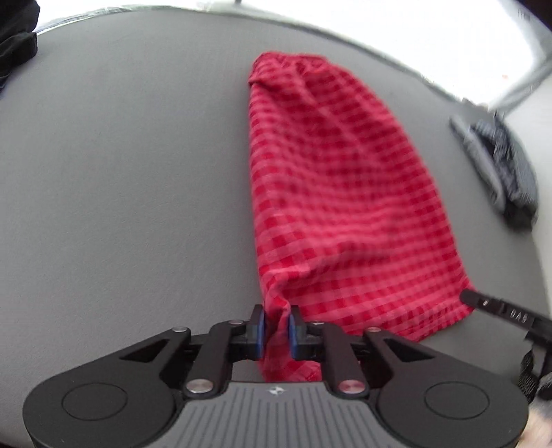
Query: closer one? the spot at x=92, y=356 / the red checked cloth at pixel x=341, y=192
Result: The spot at x=92, y=356.
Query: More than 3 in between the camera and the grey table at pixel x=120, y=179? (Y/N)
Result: Y.
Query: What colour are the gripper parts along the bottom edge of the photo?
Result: They are black.
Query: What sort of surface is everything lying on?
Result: Things are lying on a smooth, plain grey tabletop.
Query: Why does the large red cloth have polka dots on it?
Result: It doesn't have polka dots; it has a checked pattern.
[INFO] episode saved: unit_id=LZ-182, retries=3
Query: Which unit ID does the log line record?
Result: The log line records the unit ID LZ-182.
